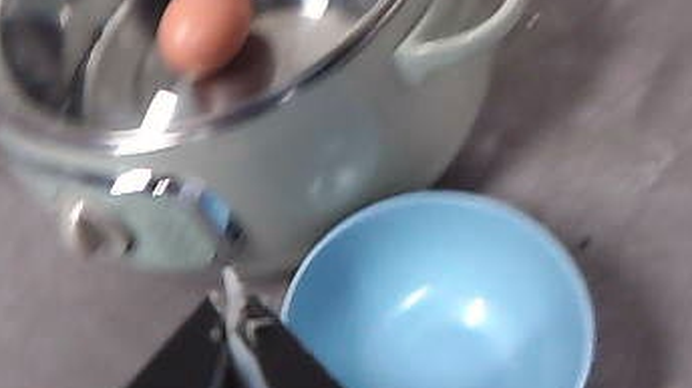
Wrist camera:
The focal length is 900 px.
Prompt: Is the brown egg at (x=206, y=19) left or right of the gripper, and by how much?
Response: 0.5in to the left

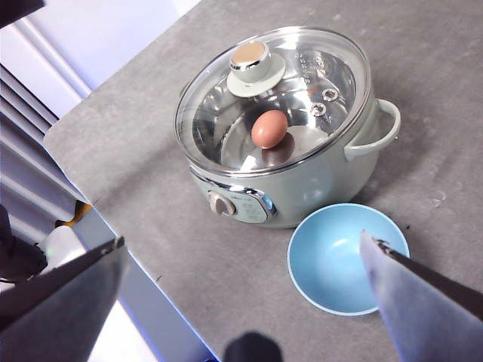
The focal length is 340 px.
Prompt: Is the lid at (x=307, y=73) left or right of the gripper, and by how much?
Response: 3.2in to the right

